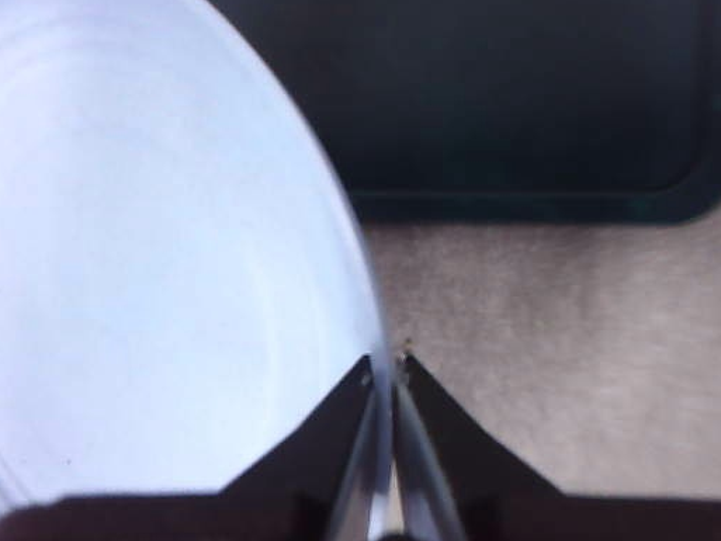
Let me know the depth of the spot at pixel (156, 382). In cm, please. 17.2
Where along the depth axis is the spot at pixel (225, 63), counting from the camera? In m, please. 0.133
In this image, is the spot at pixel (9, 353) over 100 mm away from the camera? yep
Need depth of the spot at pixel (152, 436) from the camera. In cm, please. 17.6
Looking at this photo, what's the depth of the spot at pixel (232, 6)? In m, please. 0.302
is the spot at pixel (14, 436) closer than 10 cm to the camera nope
